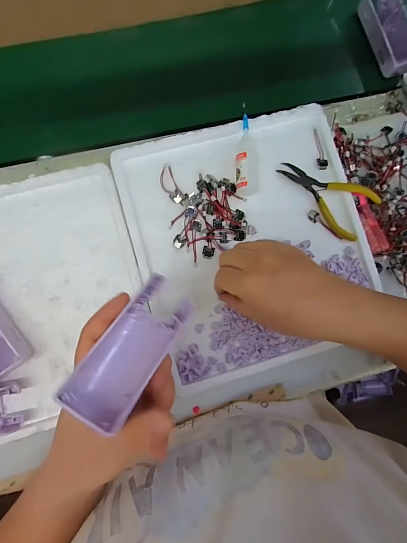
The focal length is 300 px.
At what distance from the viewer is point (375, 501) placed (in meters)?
0.201

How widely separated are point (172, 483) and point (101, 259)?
0.215 metres

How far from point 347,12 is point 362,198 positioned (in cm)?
27.2

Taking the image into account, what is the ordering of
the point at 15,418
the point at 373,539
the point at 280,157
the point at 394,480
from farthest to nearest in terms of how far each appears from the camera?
the point at 280,157
the point at 15,418
the point at 394,480
the point at 373,539

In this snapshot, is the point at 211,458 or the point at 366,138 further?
the point at 366,138

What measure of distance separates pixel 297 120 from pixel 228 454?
0.351 meters

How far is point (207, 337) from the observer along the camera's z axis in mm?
327

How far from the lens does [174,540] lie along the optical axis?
19.9cm

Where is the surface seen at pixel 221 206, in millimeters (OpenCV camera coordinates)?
(20, -71, 328)

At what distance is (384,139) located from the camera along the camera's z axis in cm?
37.7

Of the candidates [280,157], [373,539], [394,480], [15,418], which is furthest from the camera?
[280,157]

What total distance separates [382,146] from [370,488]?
0.367 m

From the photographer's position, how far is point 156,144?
1.096 ft

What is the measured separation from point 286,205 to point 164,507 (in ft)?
0.989

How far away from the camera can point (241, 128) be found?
0.339 metres

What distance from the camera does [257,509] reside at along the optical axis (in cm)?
20.0

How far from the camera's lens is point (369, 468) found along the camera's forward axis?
229 mm

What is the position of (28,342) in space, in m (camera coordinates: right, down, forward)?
(-0.177, 0.072, 0.304)

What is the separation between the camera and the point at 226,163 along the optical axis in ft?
1.112

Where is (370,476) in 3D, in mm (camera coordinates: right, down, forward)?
(122, 150, 220)

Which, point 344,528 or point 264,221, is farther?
point 264,221

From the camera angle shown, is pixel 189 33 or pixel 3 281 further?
pixel 189 33

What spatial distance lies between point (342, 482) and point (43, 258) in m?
0.330
